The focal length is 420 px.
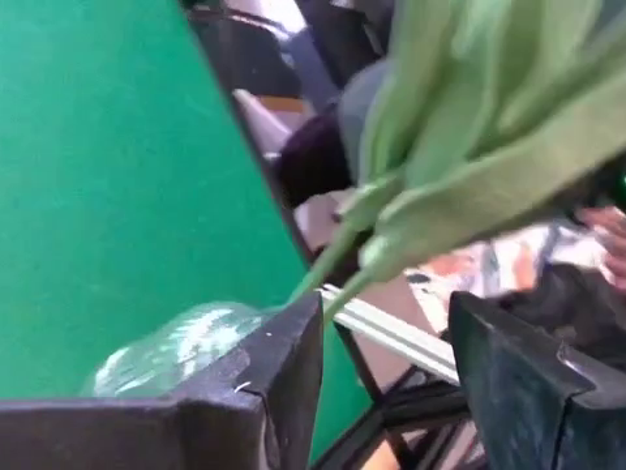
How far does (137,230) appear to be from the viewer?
285 millimetres

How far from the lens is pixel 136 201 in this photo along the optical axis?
293 mm

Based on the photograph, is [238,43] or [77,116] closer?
[77,116]

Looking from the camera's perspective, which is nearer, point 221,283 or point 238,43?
point 221,283

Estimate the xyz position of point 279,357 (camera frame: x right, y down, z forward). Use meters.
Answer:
(-0.005, 0.020, 0.070)

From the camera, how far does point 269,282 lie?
344 mm

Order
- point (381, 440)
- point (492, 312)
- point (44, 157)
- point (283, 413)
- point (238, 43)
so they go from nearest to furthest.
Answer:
point (283, 413) < point (492, 312) < point (44, 157) < point (381, 440) < point (238, 43)

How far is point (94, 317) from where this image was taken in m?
0.245

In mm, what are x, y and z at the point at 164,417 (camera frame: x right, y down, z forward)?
(-12, 15, 35)

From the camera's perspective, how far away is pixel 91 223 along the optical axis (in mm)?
267

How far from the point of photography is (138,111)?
0.325 metres

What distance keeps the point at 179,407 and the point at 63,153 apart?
0.933 ft

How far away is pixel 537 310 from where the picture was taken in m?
0.456

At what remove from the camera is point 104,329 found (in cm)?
24.6

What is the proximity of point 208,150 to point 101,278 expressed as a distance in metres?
0.145

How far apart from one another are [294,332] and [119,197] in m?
0.243

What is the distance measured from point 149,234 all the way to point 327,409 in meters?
0.186

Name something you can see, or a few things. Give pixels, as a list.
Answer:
- flower stems (488,145)
